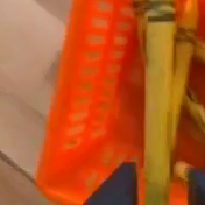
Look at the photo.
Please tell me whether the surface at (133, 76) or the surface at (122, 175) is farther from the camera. surface at (133, 76)
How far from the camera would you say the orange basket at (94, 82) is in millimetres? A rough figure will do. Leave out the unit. 173
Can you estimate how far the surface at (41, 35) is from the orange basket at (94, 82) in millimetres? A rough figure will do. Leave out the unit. 60
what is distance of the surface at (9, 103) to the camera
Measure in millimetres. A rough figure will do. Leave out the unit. 231
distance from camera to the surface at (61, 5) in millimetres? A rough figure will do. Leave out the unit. 209
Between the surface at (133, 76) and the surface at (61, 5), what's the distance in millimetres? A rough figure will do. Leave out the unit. 56
